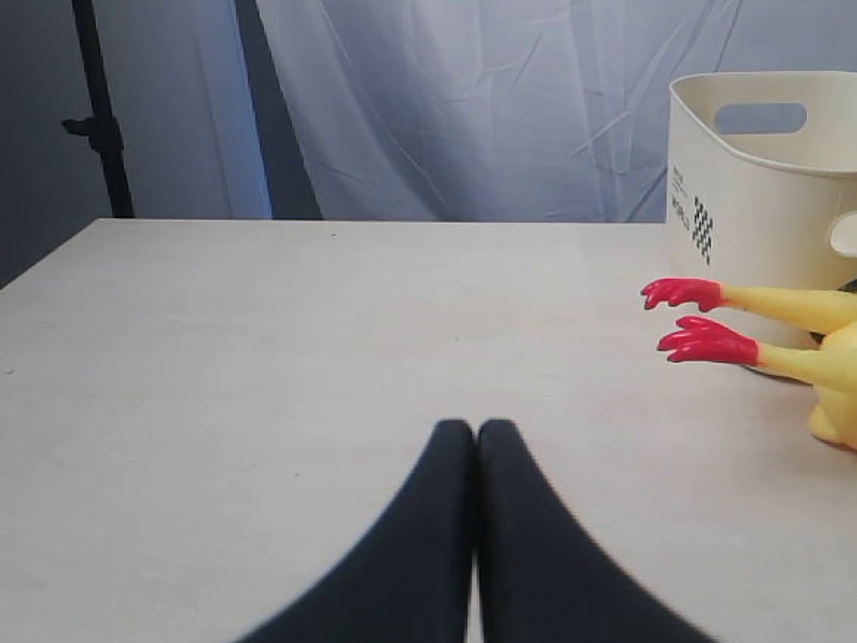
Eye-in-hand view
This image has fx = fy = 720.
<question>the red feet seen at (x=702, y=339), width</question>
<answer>Approx. 2.0 cm.</answer>
